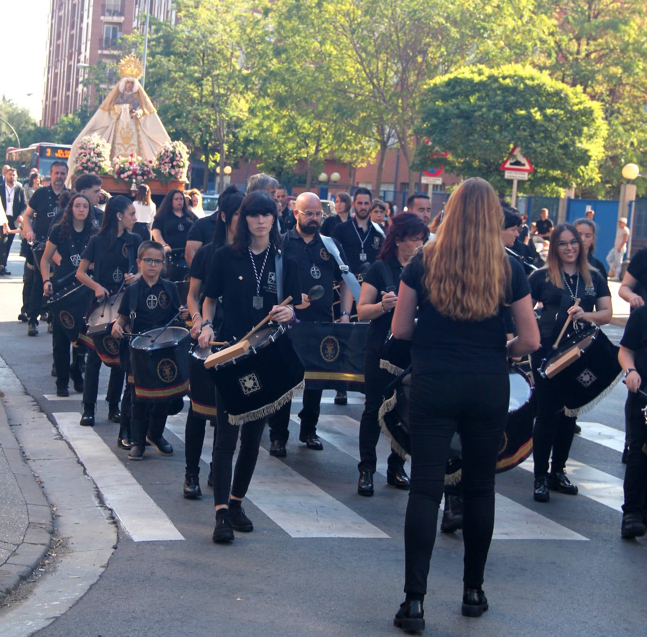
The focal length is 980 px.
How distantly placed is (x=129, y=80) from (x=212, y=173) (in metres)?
60.2

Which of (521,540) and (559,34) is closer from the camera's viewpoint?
(521,540)

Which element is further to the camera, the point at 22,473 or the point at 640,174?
the point at 640,174

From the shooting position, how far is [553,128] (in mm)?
26531

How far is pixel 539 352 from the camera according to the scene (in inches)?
274

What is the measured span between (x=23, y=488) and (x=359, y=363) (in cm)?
281

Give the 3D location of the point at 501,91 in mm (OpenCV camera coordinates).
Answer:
(5009, -6396, 27656)

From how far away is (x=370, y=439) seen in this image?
6719 millimetres

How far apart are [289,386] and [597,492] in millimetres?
2935

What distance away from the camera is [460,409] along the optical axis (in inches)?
168

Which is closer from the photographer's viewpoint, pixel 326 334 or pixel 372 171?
pixel 326 334

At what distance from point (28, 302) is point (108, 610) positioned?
9481 mm

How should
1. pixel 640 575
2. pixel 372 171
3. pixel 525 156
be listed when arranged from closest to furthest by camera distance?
pixel 640 575
pixel 525 156
pixel 372 171

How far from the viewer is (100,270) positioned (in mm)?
8305

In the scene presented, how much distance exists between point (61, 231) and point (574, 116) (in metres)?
20.5

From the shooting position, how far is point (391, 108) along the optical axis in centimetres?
3456

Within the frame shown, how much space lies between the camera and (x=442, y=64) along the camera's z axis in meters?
34.8

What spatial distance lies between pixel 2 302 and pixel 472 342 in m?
12.9

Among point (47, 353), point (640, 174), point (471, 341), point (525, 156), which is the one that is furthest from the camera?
point (640, 174)

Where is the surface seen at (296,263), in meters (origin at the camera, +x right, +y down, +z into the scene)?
(-0.15, -0.31, 5.61)

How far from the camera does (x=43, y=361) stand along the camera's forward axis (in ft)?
36.0

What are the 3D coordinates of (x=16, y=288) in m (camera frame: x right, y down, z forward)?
(-5.52, -0.53, 17.67)

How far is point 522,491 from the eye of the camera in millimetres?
7016
